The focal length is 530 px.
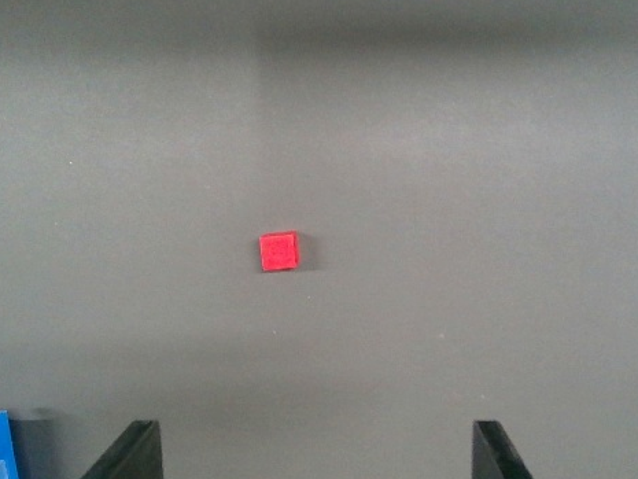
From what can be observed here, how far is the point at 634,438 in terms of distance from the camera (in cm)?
59.2

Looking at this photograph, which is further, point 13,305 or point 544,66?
point 13,305

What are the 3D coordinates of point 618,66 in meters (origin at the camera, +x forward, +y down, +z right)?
(0.564, -0.188, 0.325)

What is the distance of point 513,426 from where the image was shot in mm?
599

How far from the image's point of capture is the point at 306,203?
599mm

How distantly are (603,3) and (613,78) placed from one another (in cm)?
8.1

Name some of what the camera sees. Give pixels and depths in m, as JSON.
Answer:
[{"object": "red cube", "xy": [279, 253], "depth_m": 0.593}]

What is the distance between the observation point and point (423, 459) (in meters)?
0.607

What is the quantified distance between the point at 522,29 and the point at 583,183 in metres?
0.181

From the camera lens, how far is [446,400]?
602 millimetres

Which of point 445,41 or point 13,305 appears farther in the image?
point 13,305

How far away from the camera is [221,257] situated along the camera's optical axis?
60.6 cm

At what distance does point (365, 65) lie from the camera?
22.85 inches

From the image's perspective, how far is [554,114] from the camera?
572 millimetres

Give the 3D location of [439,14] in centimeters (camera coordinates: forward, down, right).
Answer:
(57.2, -24.3, 13.1)

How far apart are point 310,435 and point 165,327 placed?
0.688 ft

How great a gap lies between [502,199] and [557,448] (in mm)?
297
